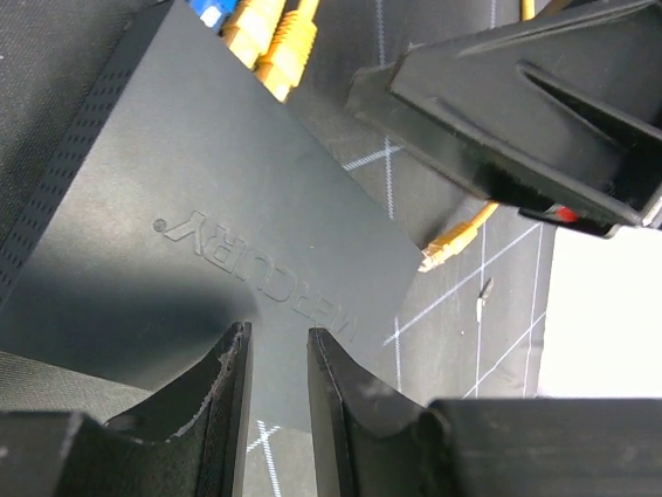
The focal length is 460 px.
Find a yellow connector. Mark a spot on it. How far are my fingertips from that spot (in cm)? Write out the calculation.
Where the fingertips would meet: pixel (278, 336), depth ~ 14.9 cm
Yellow connector: pixel (281, 66), depth ~ 15.0 cm
Ahead = object depth - fingertip depth = 15.0 - 14.9 = 0.1 cm
Right of the fingertips ~ 0.1 cm
Down from the fingertips ~ -8.9 cm
Straight-line distance = sqrt(ahead**2 + right**2 + down**2) = sqrt(0.1**2 + 0.1**2 + (-8.9)**2) = 8.9 cm
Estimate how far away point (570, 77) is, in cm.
13.0
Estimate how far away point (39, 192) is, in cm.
12.2
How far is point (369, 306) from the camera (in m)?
0.203
